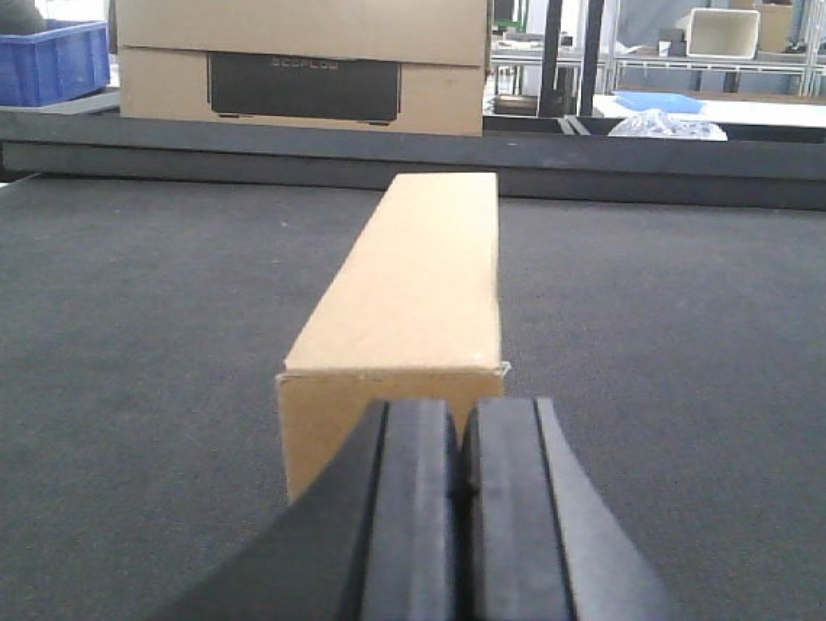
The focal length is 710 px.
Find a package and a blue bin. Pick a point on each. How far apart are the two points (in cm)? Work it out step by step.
Package: pixel (413, 289), depth ≈ 21.5 cm
Blue bin: pixel (51, 63), depth ≈ 155.0 cm
Gap across the image ≈ 93.4 cm
Depth gap = 155.0 - 21.5 = 133.5 cm
Total distance = sqrt(gap across the image^2 + depth gap^2) = sqrt(93.4^2 + 133.5^2) = 162.9 cm
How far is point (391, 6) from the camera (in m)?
0.894
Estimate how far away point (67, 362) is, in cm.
46.9
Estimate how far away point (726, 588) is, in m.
0.310
